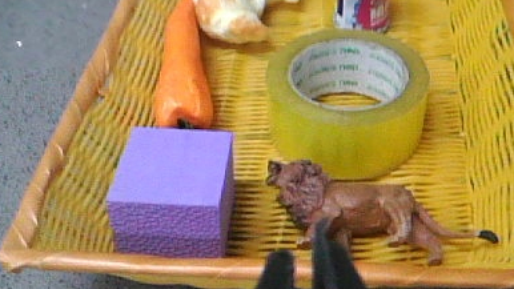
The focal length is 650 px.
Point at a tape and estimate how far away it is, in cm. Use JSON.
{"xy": [358, 141], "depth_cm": 40.9}
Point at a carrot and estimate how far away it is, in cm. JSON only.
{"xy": [181, 97], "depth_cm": 44.5}
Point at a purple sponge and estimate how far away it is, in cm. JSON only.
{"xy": [172, 191], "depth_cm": 34.7}
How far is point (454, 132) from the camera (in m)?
0.470
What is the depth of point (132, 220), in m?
0.349
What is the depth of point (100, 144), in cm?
41.5
